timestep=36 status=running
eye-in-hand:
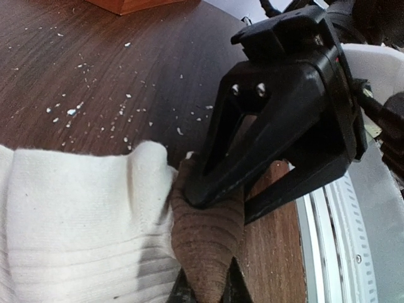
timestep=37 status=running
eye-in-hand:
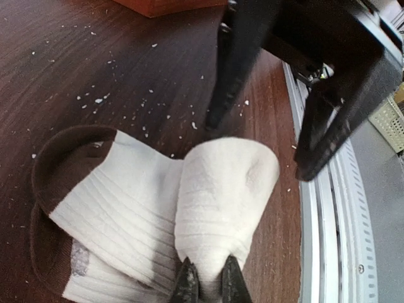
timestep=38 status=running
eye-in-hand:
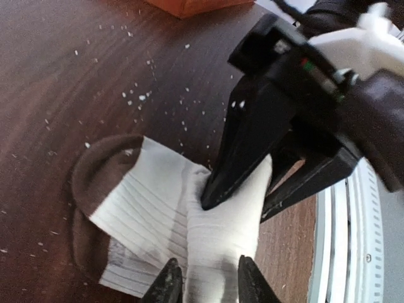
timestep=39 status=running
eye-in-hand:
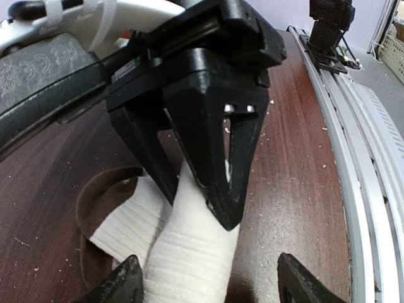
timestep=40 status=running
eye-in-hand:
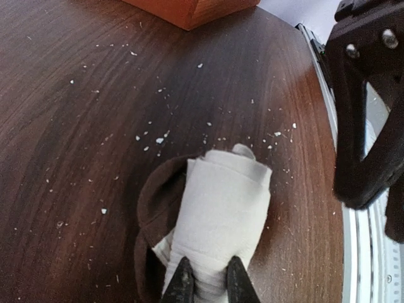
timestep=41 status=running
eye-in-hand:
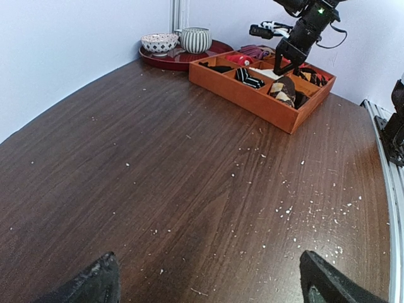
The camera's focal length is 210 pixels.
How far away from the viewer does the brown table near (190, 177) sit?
~28.6 centimeters

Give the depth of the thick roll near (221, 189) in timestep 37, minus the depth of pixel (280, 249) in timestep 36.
-4.3 centimeters

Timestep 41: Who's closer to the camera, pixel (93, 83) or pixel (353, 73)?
pixel (93, 83)

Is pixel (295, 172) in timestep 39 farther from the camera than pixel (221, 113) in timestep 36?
yes

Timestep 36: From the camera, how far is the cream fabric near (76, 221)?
~8.2 centimeters

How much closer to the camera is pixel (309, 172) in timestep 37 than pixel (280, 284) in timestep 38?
3.9 centimeters

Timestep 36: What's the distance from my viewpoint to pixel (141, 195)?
~9.6 centimeters

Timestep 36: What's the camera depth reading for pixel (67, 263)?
~7.2 centimeters

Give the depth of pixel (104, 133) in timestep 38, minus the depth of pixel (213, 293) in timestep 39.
5.8 centimeters

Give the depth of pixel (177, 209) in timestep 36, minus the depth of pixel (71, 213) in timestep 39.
-3.7 centimeters

